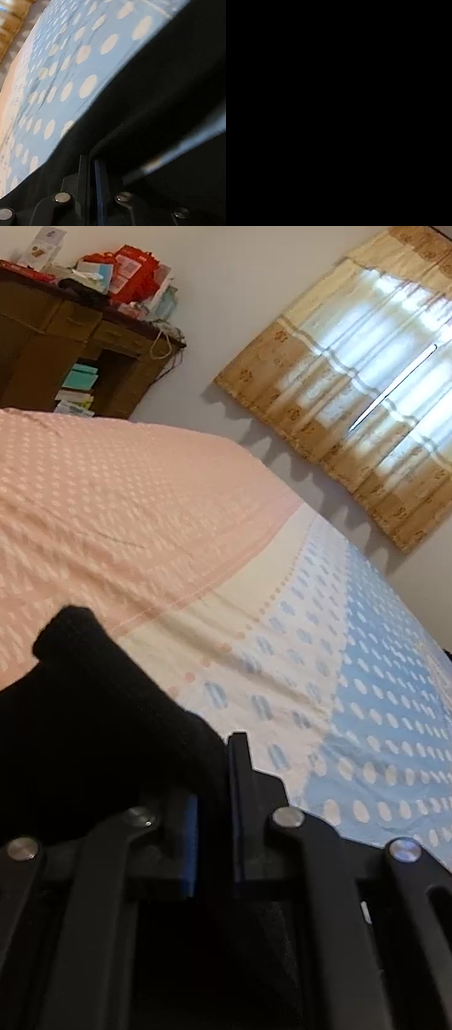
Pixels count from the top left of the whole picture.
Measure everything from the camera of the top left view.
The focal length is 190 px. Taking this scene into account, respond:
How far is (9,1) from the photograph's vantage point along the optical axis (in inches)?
61.64

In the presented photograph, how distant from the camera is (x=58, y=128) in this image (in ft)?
0.754

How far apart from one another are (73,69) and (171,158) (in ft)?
0.688

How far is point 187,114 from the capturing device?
0.330 feet

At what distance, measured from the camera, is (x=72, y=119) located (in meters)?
0.211

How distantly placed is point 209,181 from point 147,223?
4.4 centimetres

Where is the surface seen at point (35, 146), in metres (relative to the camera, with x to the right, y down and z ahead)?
(-0.116, 0.051, 0.263)

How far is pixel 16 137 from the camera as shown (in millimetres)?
363

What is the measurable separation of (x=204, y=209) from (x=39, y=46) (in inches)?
26.55

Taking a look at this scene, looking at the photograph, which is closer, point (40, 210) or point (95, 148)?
point (40, 210)

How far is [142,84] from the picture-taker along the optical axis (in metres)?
0.119

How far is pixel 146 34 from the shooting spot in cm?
16.9

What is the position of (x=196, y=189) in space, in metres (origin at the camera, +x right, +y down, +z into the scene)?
(0.045, 0.040, 0.086)

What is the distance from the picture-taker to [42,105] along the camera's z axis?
310 millimetres

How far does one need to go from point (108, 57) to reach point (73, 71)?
81 millimetres

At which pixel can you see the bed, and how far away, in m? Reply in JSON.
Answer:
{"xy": [87, 39], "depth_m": 0.277}

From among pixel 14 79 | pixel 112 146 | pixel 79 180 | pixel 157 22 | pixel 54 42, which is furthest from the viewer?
pixel 14 79

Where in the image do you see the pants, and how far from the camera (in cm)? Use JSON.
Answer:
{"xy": [193, 90], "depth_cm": 9.8}

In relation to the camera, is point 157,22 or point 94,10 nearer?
point 157,22
